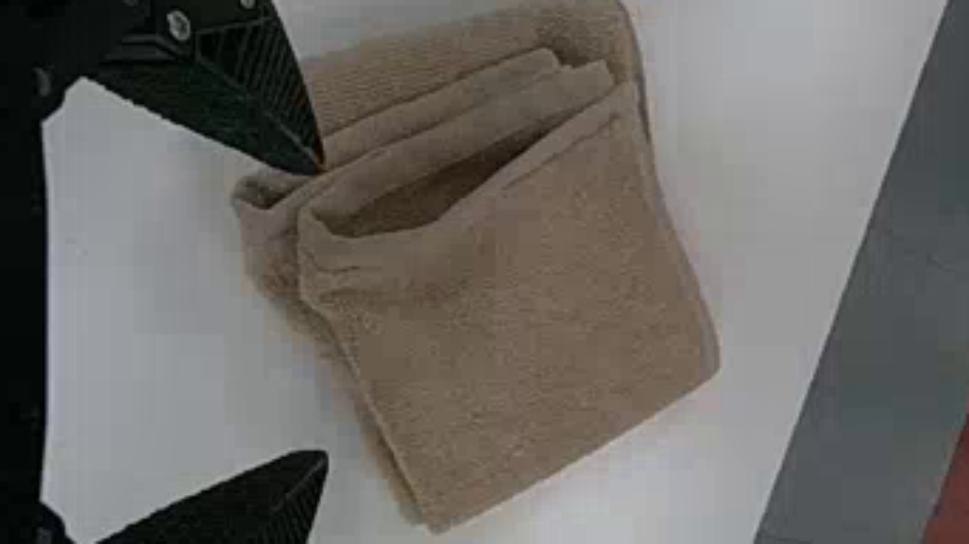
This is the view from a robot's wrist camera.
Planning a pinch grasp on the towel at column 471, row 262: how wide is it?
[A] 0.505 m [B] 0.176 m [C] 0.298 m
[B] 0.176 m
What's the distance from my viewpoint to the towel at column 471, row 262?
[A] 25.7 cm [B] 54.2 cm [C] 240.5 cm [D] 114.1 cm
[A] 25.7 cm
